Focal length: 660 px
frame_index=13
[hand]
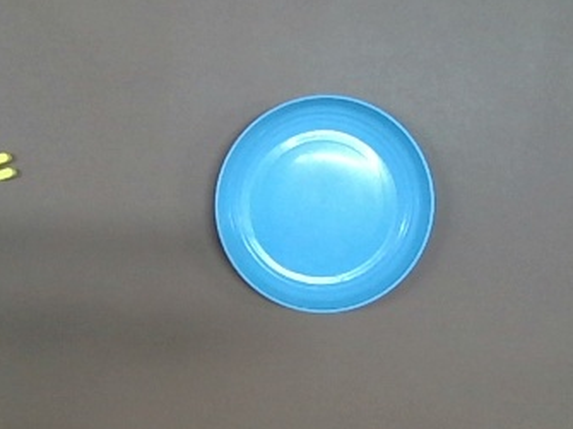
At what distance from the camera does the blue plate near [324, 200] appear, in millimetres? 616 mm
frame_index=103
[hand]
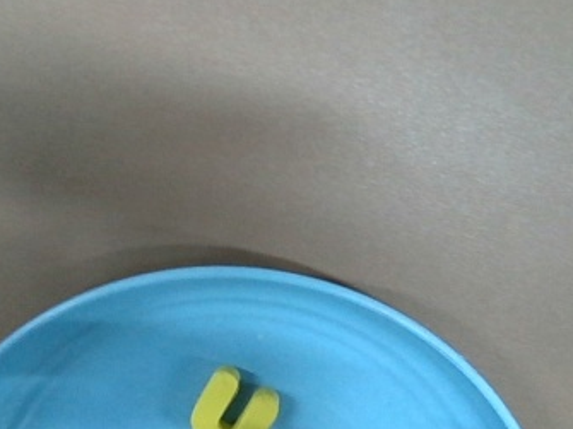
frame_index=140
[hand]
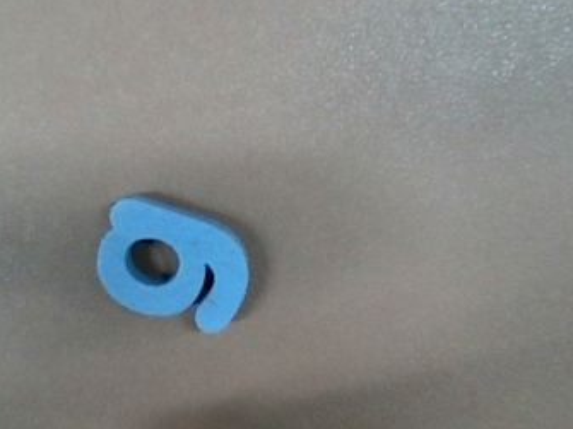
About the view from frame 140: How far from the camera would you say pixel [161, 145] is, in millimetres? 145 mm
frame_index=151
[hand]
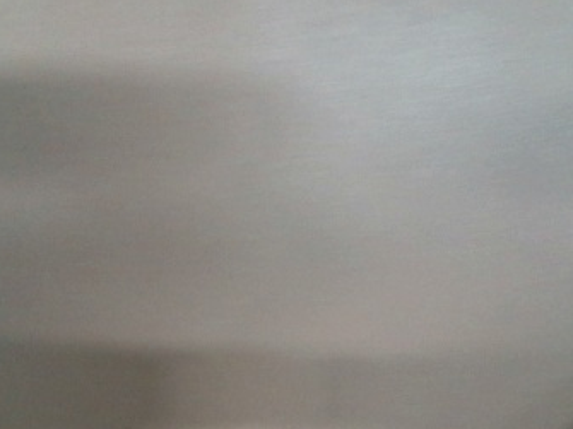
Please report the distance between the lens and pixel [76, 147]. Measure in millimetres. 202 mm
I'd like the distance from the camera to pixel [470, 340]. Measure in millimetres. 226 mm
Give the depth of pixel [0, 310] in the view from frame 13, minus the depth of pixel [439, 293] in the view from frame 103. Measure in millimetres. 423 mm
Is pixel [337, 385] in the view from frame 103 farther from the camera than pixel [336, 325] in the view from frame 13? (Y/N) N
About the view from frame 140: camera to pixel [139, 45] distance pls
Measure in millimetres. 143 mm
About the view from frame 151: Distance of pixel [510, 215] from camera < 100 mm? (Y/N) N
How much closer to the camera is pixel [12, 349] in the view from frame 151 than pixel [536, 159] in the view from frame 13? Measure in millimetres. 410 mm
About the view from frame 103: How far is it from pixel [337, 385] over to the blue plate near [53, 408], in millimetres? 88 mm
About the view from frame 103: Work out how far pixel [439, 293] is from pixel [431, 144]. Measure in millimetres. 45 mm
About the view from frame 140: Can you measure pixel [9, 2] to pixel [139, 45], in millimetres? 29 mm
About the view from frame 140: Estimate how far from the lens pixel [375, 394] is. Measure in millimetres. 153 mm
